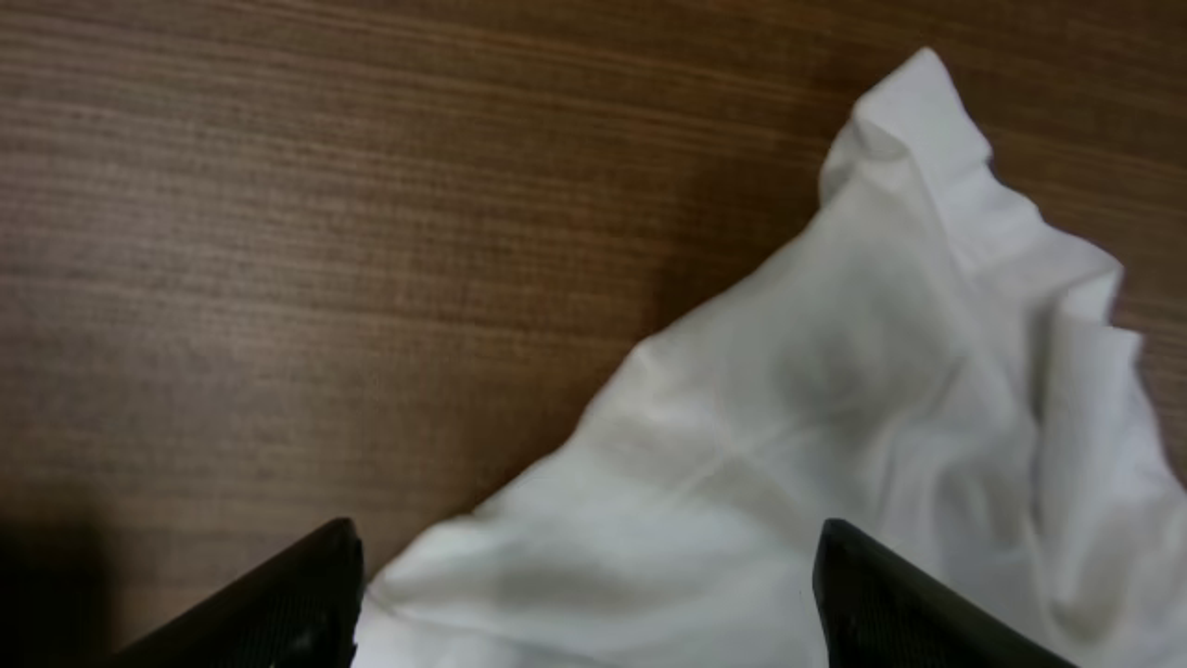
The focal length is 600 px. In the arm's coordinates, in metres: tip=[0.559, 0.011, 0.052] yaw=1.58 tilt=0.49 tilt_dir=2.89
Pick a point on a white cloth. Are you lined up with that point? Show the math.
White cloth: pixel (896, 390)
Going straight down, the gripper lands at: (559, 471)
Error right in the picture ≈ 0.093 m
Error up in the picture ≈ 0.020 m
Picture right, in the arm's axes = (cos(yaw), sin(yaw)) = (cos(1.58), sin(1.58)) = (-0.009, 1.000)
Picture up, in the arm's axes = (-sin(yaw), cos(yaw)) = (-1.000, -0.009)
Move = error right * picture right + error up * picture up = 0.093 * (-0.009, 1.000) + 0.020 * (-1.000, -0.009) = (-0.021, 0.093) m
Goal = tip + move = (0.559, 0.011) + (-0.021, 0.093) = (0.538, 0.104) m
Length of the move = sqrt((-0.021)^2 + 0.093^2) = 0.095 m
Lined up (within 0.02 m)? 0.095 >= 0.02, so no
